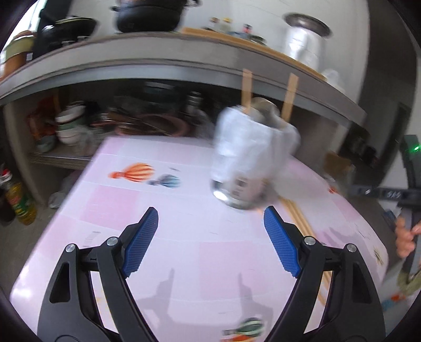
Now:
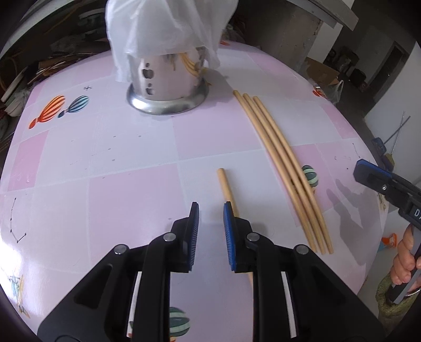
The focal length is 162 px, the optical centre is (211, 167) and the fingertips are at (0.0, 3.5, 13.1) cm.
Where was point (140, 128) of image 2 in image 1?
[227, 215]
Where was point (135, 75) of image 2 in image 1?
[230, 180]
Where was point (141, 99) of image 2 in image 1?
[225, 195]
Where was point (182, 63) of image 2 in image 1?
[262, 180]
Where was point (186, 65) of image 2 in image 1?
[262, 181]
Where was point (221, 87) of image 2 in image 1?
[271, 192]
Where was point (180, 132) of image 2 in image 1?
[251, 221]
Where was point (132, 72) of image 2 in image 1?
[229, 178]
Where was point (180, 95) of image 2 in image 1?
[252, 198]
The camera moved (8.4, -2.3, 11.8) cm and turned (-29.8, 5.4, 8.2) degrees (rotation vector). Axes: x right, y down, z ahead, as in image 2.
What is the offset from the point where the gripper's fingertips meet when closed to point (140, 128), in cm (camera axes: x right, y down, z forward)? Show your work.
In image 1: (227, 215)
Lens distortion: too large to triangulate
Depth ≈ 16.9 cm
Right of the camera ≈ -8.2 cm
Down from the camera ≈ -4.5 cm
From the fingertips = (right, down, depth) - fingertips = (-8.2, -4.5, 16.9) - (0.0, 3.5, 13.1) = (-8.2, -8.0, 3.8) cm
Would closing now pinch that exact spot? no
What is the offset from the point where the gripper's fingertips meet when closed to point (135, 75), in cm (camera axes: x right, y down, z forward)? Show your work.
In image 1: (230, 180)
Lens distortion: too large to triangulate
Depth ≈ 14.3 cm
Right of the camera ≈ -8.4 cm
Down from the camera ≈ -10.1 cm
From the fingertips = (right, down, depth) - fingertips = (-8.4, -10.1, 14.3) - (0.0, 3.5, 13.1) = (-8.4, -13.6, 1.2) cm
Would closing now pinch that exact spot? no
